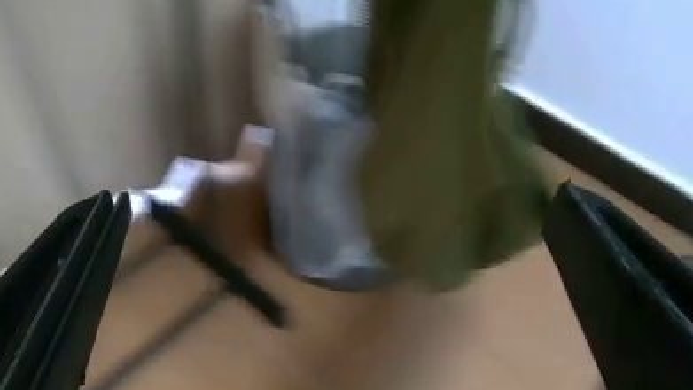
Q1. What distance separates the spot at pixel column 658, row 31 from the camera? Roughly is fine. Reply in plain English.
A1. The depth of the spot at pixel column 658, row 31 is 1.22 m.

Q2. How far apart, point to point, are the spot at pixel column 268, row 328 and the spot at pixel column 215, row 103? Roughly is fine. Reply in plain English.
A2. The estimated distance from the spot at pixel column 215, row 103 to the spot at pixel column 268, row 328 is 0.44 m.

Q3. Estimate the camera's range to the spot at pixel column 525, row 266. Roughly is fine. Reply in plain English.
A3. The depth of the spot at pixel column 525, row 266 is 1.20 m.

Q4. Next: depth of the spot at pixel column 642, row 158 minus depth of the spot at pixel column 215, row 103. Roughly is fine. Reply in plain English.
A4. The range offset of the spot at pixel column 642, row 158 beyond the spot at pixel column 215, row 103 is 0.28 m.

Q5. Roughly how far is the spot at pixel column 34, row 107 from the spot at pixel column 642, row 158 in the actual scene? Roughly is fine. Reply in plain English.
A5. Straight-line distance, the spot at pixel column 34, row 107 to the spot at pixel column 642, row 158: 1.27 m.

